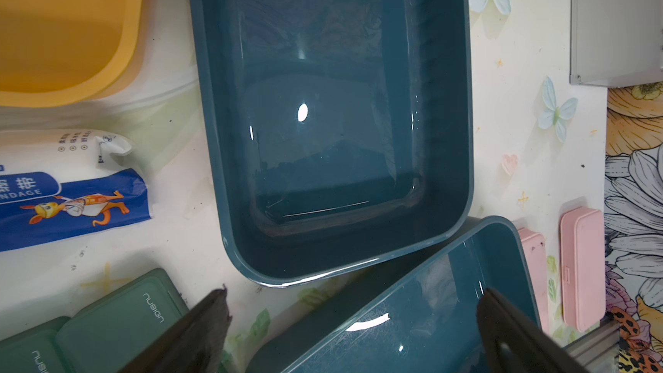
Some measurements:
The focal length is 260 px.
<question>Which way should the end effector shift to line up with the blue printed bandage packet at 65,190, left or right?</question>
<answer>left</answer>
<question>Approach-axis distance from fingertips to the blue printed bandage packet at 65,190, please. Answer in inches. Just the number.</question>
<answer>4</answer>
